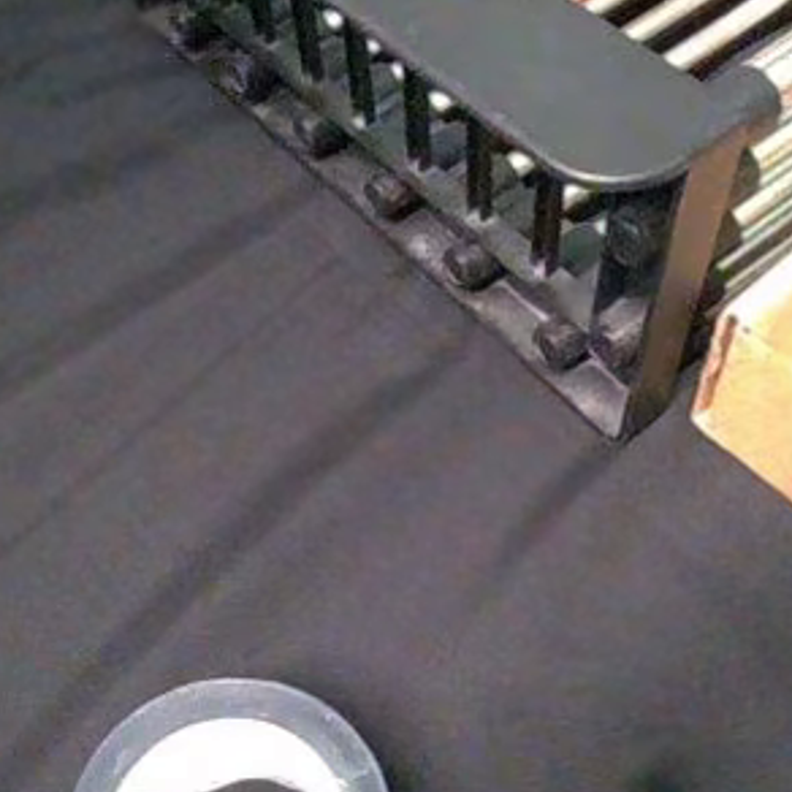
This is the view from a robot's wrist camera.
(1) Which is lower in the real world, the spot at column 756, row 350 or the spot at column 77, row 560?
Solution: The spot at column 77, row 560
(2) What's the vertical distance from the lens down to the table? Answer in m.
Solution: 0.206 metres
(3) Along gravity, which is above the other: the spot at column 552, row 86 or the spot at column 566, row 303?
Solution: The spot at column 552, row 86
